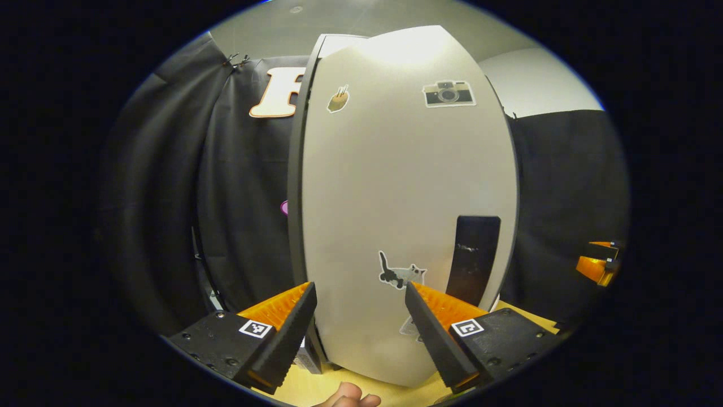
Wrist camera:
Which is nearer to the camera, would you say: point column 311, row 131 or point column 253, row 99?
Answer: Point column 311, row 131 is nearer the lens.
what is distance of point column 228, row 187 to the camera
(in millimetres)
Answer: Depth: 491mm.
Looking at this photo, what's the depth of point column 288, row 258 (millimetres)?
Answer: Its depth is about 573mm.
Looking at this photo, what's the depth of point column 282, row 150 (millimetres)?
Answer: It's roughly 536mm from the lens.
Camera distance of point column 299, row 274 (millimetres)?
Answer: Estimated at 253mm.
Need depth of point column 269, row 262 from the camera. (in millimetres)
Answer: It's 559mm away.
